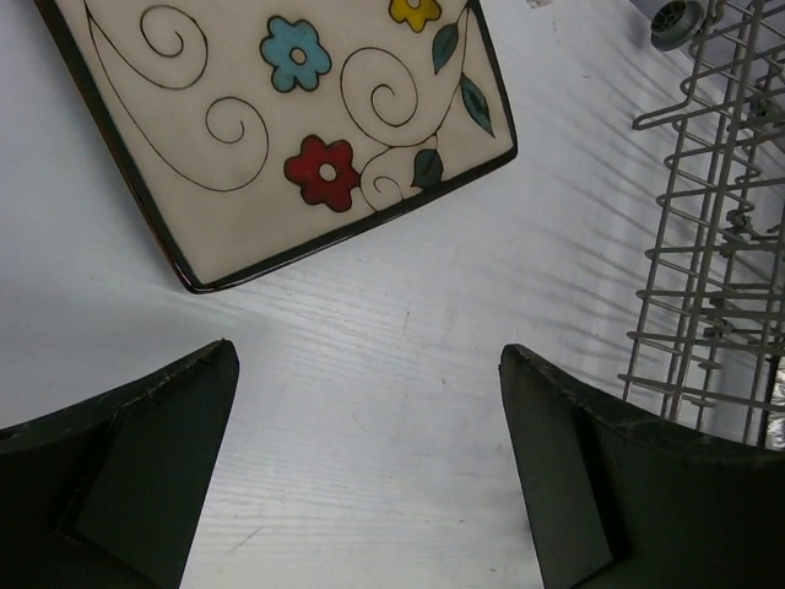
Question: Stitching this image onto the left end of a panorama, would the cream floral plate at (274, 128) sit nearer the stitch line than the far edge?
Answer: no

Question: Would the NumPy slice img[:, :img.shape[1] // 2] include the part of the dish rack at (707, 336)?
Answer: no

